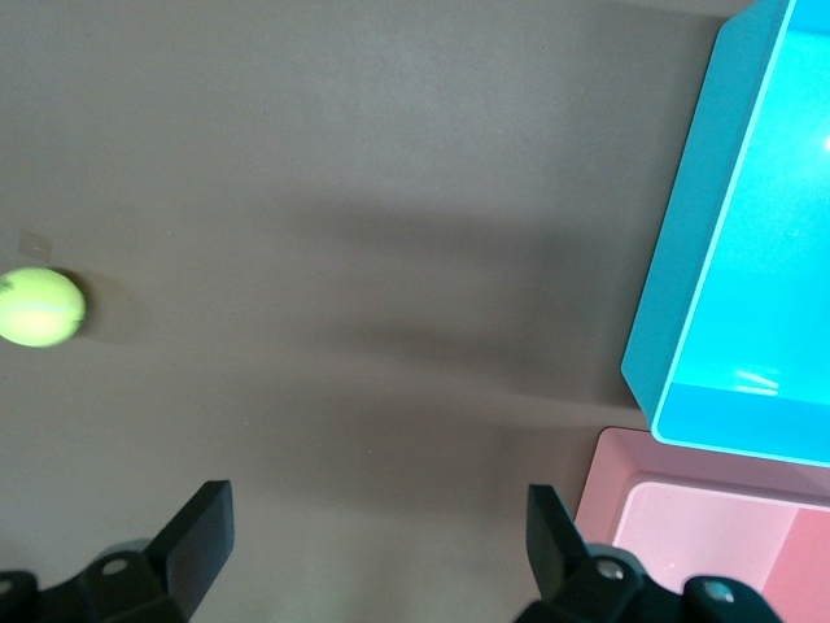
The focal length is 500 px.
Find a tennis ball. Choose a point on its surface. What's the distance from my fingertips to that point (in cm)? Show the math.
Where the fingertips would meet: pixel (385, 496), depth ≈ 16.4 cm
Tennis ball: pixel (42, 306), depth ≈ 42.4 cm
Ahead = object depth − fingertip depth = 42.4 − 16.4 = 26.0 cm
Right of the fingertips ≈ -31.0 cm
Down from the fingertips ≈ -6.5 cm
Distance = √(ahead² + right² + down²) = √(26.0² + (-31.0)² + (-6.5)²) = 41.0 cm
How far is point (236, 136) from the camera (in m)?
0.416
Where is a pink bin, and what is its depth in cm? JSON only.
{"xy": [673, 519], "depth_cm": 51.5}
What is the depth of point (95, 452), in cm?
52.0
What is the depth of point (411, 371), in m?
0.478
